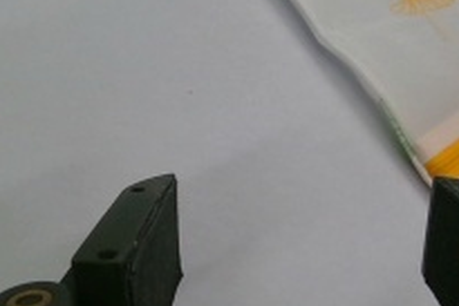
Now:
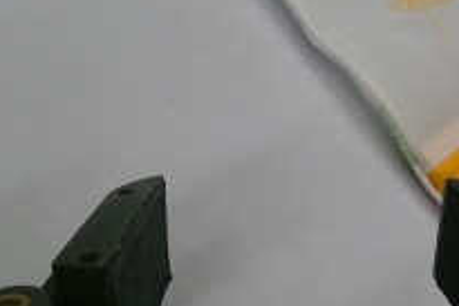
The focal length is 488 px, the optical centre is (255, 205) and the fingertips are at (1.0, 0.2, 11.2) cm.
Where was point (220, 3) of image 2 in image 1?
[233, 4]
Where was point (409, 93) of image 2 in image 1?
[409, 89]
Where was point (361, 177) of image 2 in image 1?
[362, 167]
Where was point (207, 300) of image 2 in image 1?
[213, 295]
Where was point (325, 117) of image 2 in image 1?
[329, 111]
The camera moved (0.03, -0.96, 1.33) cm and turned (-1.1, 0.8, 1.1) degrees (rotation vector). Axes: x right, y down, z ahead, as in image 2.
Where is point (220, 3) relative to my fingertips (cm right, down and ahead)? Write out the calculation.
In image 1: (233, 4)
Lens distortion: small
With the camera's turn undone = (233, 4) rotated by (1.1, -0.8, -1.1) degrees = (222, -7)
Parallax in y = -7 - 3 = -10 px
Pixels from centre = -7 - 205 = -212 px
Depth = (focal length * move down - pixels from centre * move ahead) / parallax = (488 * (-0.96) - (-212) * 1.33) / (-10) = (-468.48 - (-281.96)) / (-10) = -186.52 / (-10) = 18.7 cm
Right of the camera = (x - centre x) * depth / focal length = (220 - 255) * 18.7 / 488 = -1.3 cm
Down from the camera = (y - centre y) * depth / focal length = (3 - 205) * 18.7 / 488 = -7.7 cm
From the fingertips = (right, down, depth) - fingertips = (-1.3, -7.7, 18.7) - (1.0, 0.2, 11.2) = (-2.3, -7.9, 7.5) cm
If I closed now, would that point be between the fingertips? no
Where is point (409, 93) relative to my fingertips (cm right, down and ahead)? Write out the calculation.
In image 1: (409, 89)
Lens distortion: small
With the camera's turn undone = (409, 89) rotated by (1.1, -0.8, -1.1) degrees = (400, 77)
Parallax in y = 77 - 93 = -16 px
Pixels from centre = 77 - 205 = -128 px
Depth = (focal length * move down - pixels from centre * move ahead) / parallax = (488 * (-0.96) - (-128) * 1.33) / (-16) = (-468.48 - (-170.24)) / (-16) = -298.24 / (-16) = 18.6 cm
Right of the camera = (x - centre x) * depth / focal length = (409 - 255) * 18.6 / 488 = 5.9 cm
Down from the camera = (y - centre y) * depth / focal length = (93 - 205) * 18.6 / 488 = -4.3 cm
From the fingertips = (right, down, depth) - fingertips = (5.9, -4.3, 18.6) - (1.0, 0.2, 11.2) = (4.9, -4.5, 7.4) cm
If I closed now, would that point be between the fingertips? no
